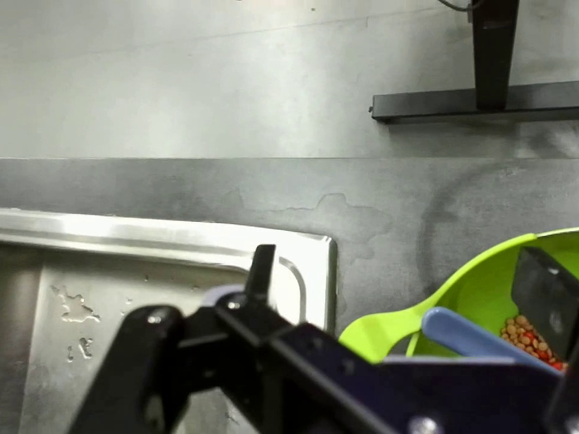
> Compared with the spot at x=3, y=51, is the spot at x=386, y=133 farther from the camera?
No.
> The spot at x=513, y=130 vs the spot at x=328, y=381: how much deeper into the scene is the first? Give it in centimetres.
98.8 cm.
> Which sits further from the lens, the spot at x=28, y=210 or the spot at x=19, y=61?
The spot at x=19, y=61.
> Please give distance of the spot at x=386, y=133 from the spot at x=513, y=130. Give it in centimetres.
33.1 cm.
